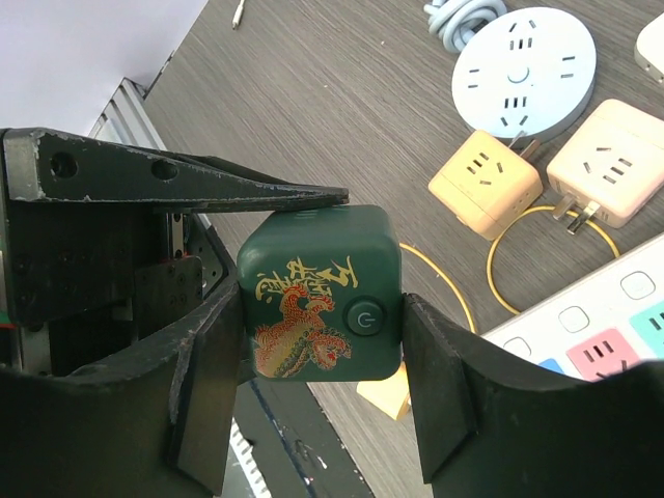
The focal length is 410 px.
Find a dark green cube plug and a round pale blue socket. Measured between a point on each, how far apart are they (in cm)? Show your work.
Dark green cube plug: at (316, 291), depth ≈ 13.9 cm
Round pale blue socket: at (522, 73), depth ≈ 30.3 cm
Gap in the image plane ≈ 20.8 cm
Depth gap = 30.3 - 13.9 = 16.4 cm
Distance = sqrt(gap in the image plane^2 + depth gap^2) = sqrt(20.8^2 + 16.4^2) = 26.5 cm
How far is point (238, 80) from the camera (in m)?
0.510
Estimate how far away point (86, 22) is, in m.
0.566
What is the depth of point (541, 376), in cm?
7.0
